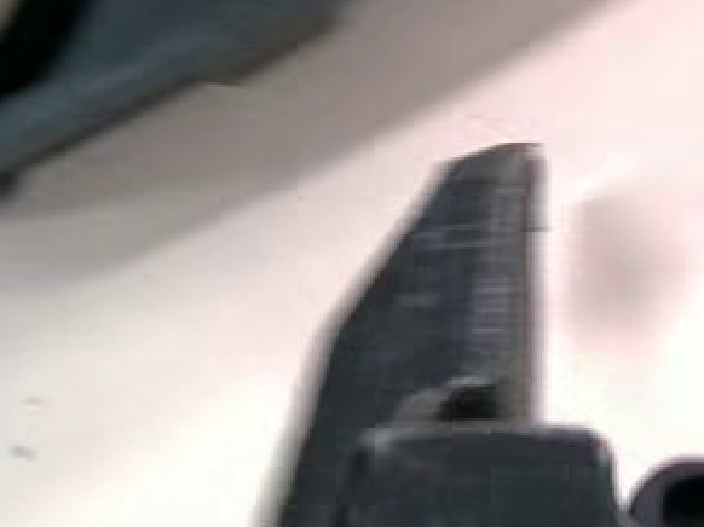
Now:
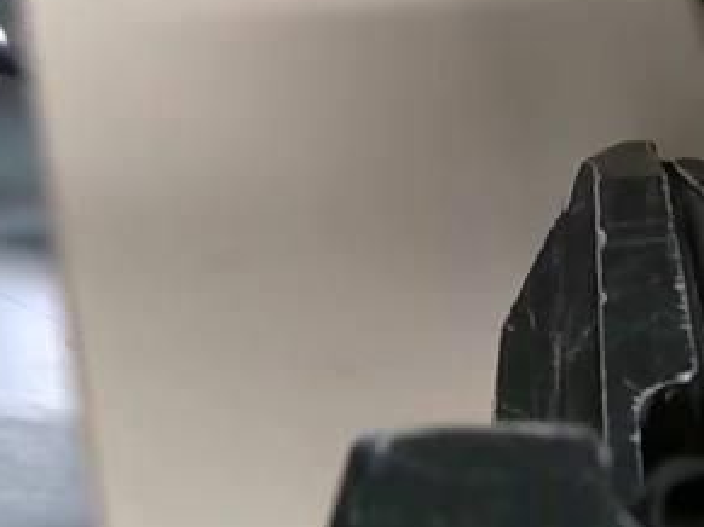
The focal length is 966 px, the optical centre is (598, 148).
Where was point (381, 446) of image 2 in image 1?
on the gripper
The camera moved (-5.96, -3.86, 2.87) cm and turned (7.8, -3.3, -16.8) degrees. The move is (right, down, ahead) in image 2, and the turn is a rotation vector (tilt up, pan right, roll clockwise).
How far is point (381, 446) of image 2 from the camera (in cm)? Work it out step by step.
In image 1: it moves with the camera, so can't triangulate
Depth ≈ 6.1 cm
